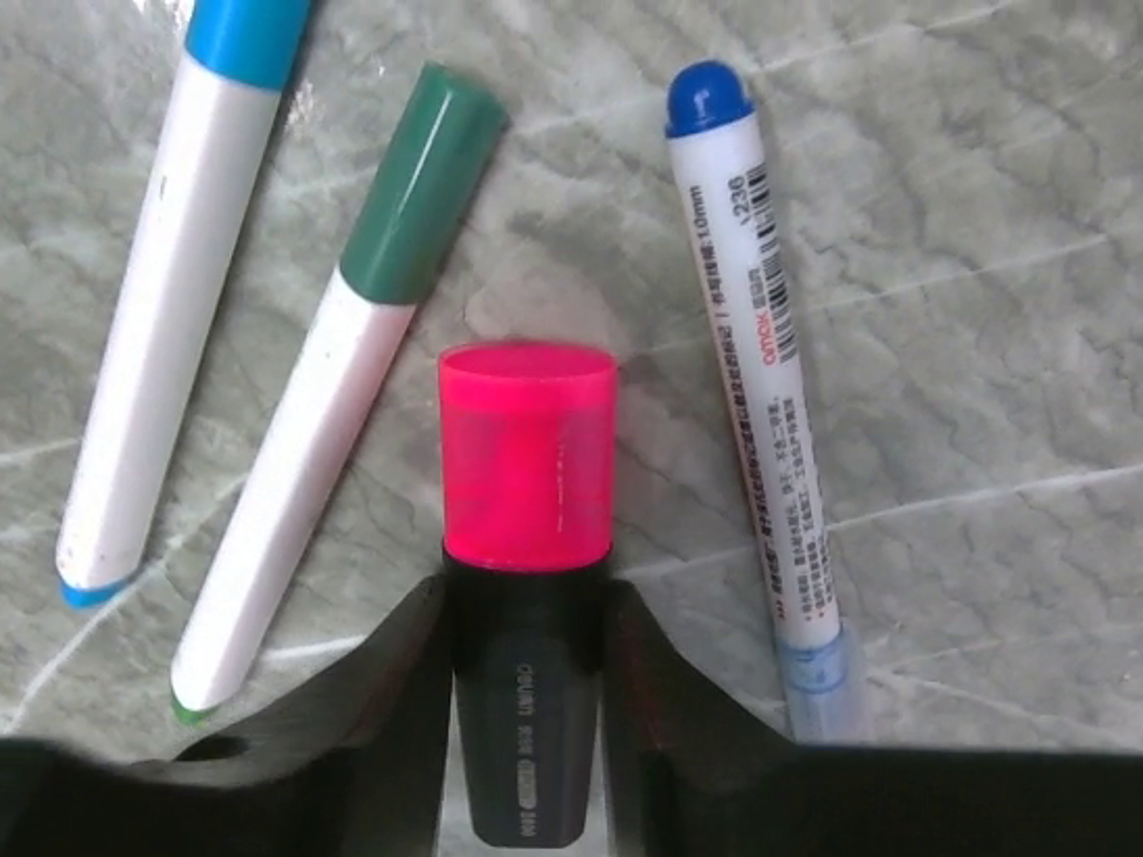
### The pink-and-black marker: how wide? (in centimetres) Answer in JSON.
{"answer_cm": 2.5}

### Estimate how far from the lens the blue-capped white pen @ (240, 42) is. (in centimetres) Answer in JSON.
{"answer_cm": 9.9}

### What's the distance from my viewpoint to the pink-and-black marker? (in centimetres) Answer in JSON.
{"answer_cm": 11.2}

